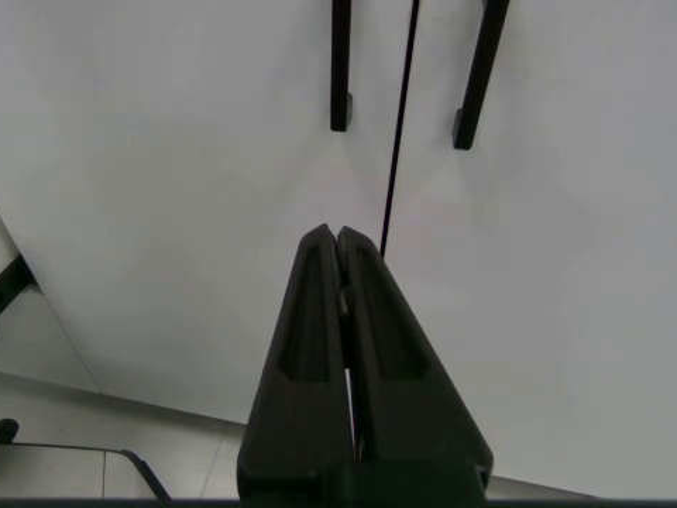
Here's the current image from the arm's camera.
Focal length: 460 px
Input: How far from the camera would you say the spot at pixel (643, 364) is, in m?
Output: The depth is 0.410 m.
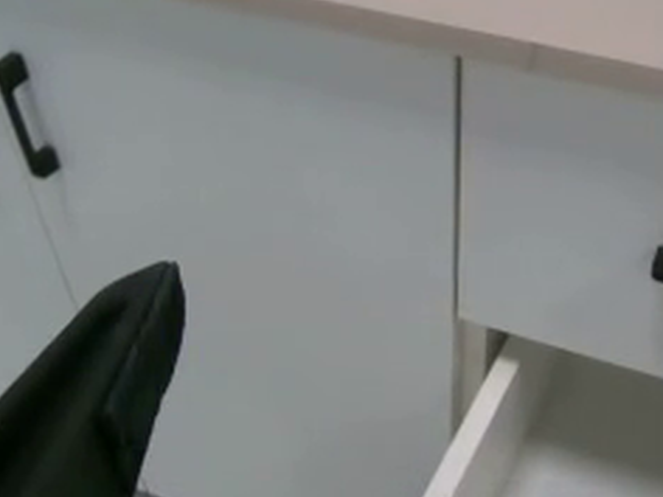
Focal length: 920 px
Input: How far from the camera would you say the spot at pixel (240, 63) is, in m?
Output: The depth is 0.607 m.
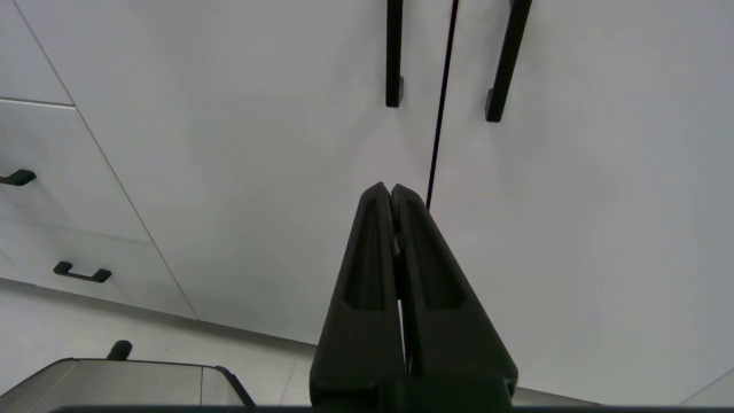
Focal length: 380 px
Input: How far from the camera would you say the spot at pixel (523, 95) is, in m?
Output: The depth is 0.280 m.
